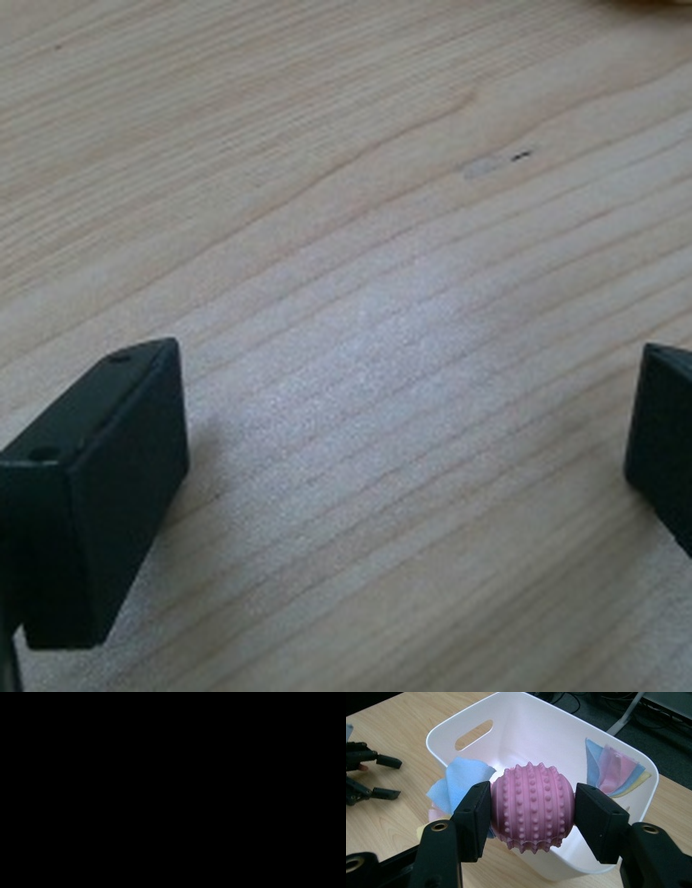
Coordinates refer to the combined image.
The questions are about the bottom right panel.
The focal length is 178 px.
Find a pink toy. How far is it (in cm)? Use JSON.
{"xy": [532, 806], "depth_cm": 9.1}
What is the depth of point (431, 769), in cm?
37.8
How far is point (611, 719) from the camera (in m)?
1.544
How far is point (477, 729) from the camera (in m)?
0.447
